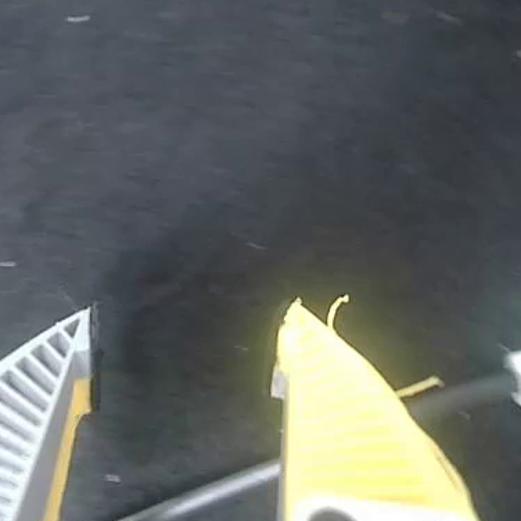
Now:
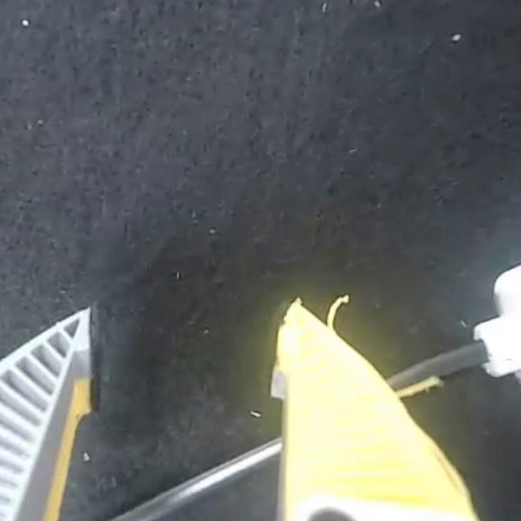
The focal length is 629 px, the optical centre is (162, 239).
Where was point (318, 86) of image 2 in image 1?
[374, 101]
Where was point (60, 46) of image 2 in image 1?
[110, 46]
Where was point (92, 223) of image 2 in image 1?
[133, 232]
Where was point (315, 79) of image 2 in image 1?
[372, 94]
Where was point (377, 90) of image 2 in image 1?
[435, 108]
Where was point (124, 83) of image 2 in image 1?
[174, 89]
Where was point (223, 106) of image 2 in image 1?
[276, 116]
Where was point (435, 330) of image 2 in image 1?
[478, 356]
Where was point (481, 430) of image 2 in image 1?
[517, 458]
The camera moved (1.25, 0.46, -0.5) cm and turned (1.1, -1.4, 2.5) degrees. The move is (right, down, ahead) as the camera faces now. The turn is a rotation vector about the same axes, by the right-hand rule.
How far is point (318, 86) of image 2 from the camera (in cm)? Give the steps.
Same point in image 1: (374, 101)
Lens distortion: small
With the camera's turn undone = (374, 101) rotated by (-1.1, 1.4, -2.5) degrees = (384, 103)
Disparity in x = 384 - 318 = 66 px
Pixels from centre = 384 - 162 = 222 px
Depth = (focal length · move right - pixels from centre · move ahead) / disparity = (629 · 1.25 - 222 · (-0.5)) / 66 = (786.25 - (-111)) / 66 = 897.25 / 66 = 13.6 cm
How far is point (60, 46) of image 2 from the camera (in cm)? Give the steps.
Same point in image 1: (110, 46)
Lens distortion: small
With the camera's turn undone = (110, 46) rotated by (-1.1, 1.4, -2.5) degrees = (118, 62)
Disparity in x = 118 - 60 = 58 px
Pixels from centre = 118 - 162 = -44 px
Depth = (focal length · move right - pixels from centre · move ahead) / disparity = (629 · 1.25 - (-44) · (-0.5)) / 58 = (786.25 - 22) / 58 = 764.25 / 58 = 13.2 cm
